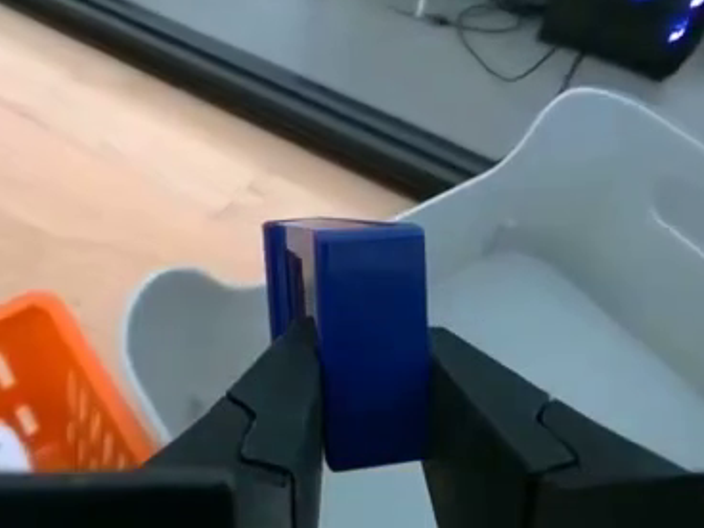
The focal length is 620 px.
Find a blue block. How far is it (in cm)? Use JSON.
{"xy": [343, 264], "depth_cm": 8.6}
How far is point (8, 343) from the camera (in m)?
0.16
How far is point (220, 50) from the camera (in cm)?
32.3
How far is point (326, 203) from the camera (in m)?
0.28
